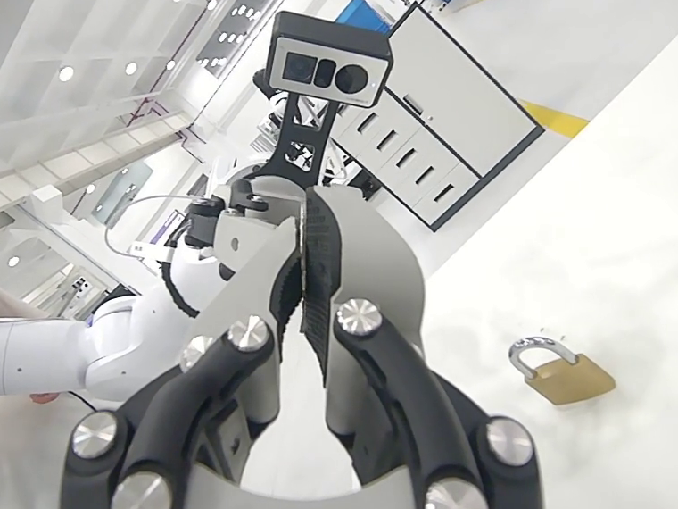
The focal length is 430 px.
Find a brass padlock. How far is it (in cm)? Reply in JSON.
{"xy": [566, 380], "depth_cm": 26.9}
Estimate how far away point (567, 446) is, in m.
0.255
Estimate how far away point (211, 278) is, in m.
0.299
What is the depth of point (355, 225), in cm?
10.5
